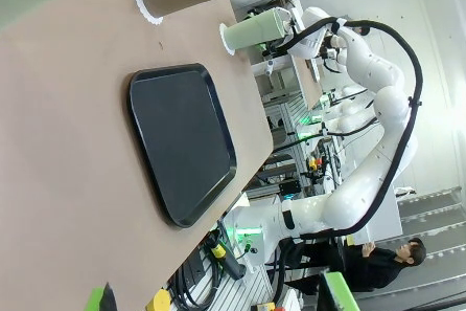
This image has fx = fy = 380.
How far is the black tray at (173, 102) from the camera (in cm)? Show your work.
True size ≈ 26.3 cm
Opposite edges: (162, 69), (206, 208)
Size in pixels = √((206 - 162)² + (208 - 69)²) = 146 px
Distance from the camera = focal length · true size / size in pixels = 380 · 26.3 / 146 = 68.5 cm
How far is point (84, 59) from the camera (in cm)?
47.6
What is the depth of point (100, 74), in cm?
50.2
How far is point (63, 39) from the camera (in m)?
0.443
